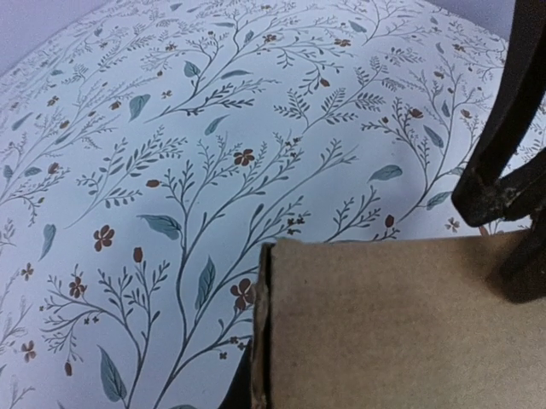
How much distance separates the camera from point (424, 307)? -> about 52 millimetres
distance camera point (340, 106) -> about 212 millimetres
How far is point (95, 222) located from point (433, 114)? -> about 268 millimetres
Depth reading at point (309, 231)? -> about 161 millimetres
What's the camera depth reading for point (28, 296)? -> about 138 millimetres
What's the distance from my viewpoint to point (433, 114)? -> about 210 millimetres
